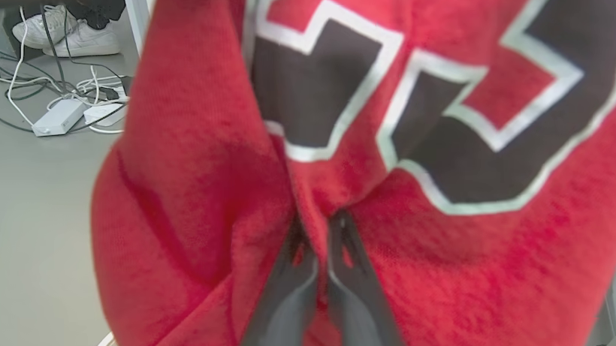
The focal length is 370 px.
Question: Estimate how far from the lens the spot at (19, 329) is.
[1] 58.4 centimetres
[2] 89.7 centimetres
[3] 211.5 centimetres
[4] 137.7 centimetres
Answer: [1]

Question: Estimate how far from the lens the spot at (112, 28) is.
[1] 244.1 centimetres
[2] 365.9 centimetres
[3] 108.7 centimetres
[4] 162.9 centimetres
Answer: [4]

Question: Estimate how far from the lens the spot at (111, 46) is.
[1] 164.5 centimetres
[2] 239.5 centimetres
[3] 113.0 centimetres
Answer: [1]

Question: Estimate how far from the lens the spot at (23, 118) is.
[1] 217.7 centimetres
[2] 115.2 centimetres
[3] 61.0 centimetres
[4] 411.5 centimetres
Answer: [2]

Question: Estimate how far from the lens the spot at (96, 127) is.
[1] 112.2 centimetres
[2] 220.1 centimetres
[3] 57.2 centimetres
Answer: [1]

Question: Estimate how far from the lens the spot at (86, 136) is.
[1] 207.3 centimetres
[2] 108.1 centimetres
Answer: [2]

